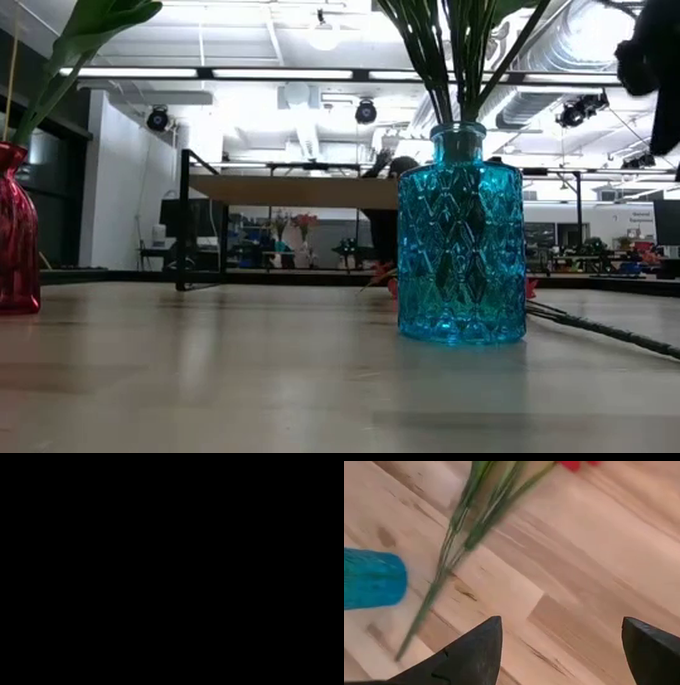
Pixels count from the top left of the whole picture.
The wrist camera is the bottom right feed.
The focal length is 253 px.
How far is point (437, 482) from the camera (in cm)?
28.0
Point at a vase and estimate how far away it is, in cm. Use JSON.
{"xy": [346, 577], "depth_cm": 23.3}
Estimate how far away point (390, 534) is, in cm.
30.3
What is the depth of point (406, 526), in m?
0.29
